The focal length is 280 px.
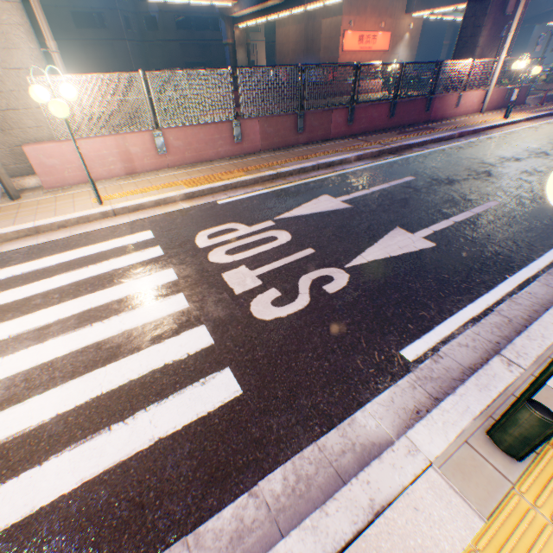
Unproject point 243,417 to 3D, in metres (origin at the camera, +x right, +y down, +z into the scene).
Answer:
(-0.30, 1.26, 2.47)

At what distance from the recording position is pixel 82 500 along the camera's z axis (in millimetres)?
2023

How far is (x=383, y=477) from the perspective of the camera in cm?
191

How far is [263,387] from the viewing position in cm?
270

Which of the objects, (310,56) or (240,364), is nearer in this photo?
(240,364)

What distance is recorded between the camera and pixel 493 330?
316 centimetres

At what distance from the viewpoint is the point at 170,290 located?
3.93m

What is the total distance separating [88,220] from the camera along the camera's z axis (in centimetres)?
571

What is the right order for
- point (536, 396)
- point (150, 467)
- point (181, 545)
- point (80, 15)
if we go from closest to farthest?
point (181, 545) → point (150, 467) → point (536, 396) → point (80, 15)

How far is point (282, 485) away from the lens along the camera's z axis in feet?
6.73

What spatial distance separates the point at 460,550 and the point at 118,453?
2457mm

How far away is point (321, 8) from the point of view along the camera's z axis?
28109mm

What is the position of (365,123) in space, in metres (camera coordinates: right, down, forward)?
(3.49, -6.05, 10.90)

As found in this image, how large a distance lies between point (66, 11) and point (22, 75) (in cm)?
4248

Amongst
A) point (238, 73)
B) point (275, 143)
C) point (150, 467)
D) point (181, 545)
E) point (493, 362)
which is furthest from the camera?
point (275, 143)

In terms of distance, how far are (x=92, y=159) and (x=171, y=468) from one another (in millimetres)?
7533

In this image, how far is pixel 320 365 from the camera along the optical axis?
2.88m

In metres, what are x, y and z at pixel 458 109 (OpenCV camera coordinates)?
(8.88, -8.16, 13.50)

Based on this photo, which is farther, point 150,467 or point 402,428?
point 402,428

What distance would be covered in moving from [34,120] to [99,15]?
4383 centimetres

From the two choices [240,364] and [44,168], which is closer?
[240,364]

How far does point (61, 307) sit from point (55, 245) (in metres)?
2.03

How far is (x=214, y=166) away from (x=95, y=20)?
45.4 meters
